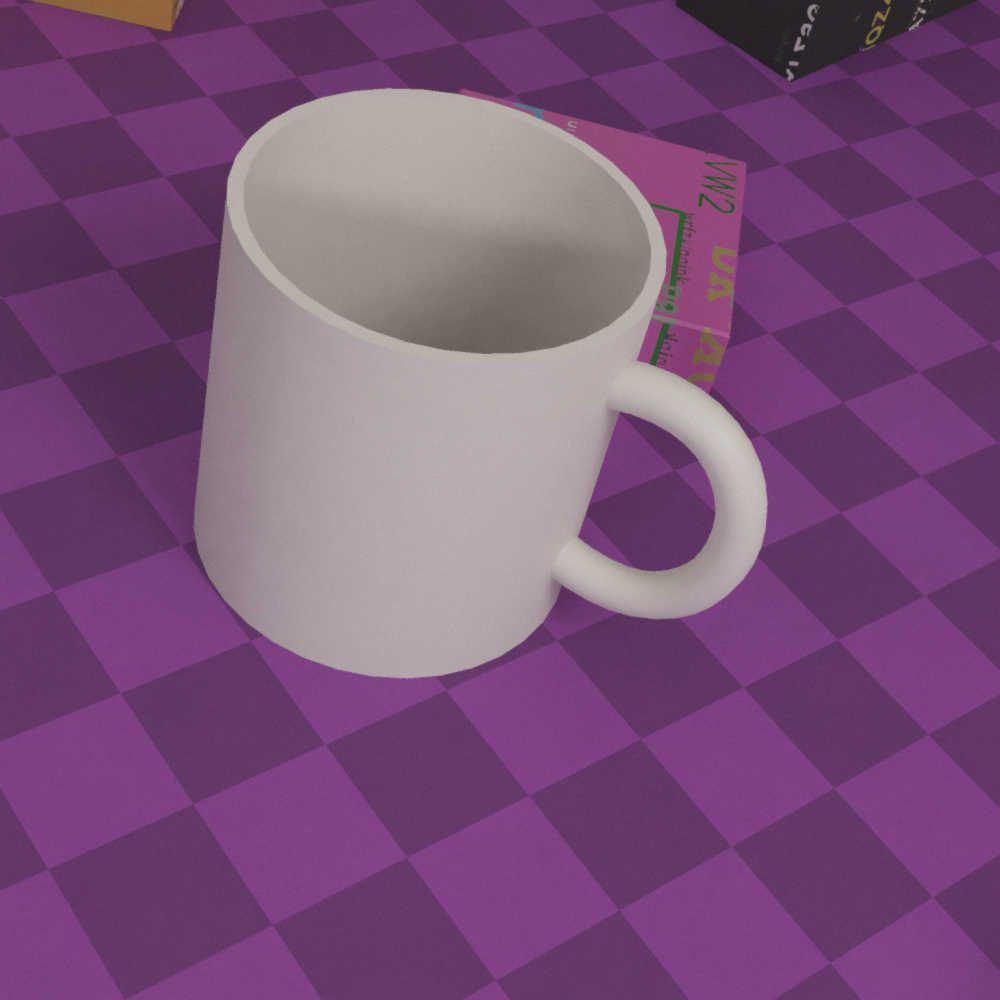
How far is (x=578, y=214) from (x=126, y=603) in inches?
4.86

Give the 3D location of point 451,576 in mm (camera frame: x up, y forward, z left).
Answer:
(-15, 337, 9)

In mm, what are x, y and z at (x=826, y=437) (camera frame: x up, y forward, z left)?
(16, 439, -83)

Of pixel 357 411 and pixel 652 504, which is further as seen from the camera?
pixel 652 504

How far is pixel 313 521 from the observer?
33.0 cm

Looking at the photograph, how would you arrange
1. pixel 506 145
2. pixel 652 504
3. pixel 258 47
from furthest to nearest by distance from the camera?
pixel 258 47
pixel 652 504
pixel 506 145

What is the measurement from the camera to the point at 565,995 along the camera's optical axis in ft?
1.03

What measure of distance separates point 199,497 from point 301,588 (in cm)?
3.7

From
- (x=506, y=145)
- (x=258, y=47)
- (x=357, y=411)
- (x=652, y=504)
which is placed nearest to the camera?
(x=357, y=411)

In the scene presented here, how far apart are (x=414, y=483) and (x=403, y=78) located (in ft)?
0.77

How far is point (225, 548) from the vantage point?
1.163 ft

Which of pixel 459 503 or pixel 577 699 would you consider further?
pixel 577 699

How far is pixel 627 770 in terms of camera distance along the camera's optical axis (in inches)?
13.90

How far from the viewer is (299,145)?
34.4 cm

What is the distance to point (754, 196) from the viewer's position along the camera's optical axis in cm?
50.9

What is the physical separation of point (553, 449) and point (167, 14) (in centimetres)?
24.9

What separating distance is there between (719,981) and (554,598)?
92 millimetres

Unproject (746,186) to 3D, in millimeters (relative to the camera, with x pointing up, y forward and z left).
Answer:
(93, 512, -73)

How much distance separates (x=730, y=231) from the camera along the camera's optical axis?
0.45 metres

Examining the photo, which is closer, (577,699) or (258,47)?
(577,699)

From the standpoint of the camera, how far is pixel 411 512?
12.69 inches

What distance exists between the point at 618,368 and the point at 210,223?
16.9cm

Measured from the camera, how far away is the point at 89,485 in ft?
1.24
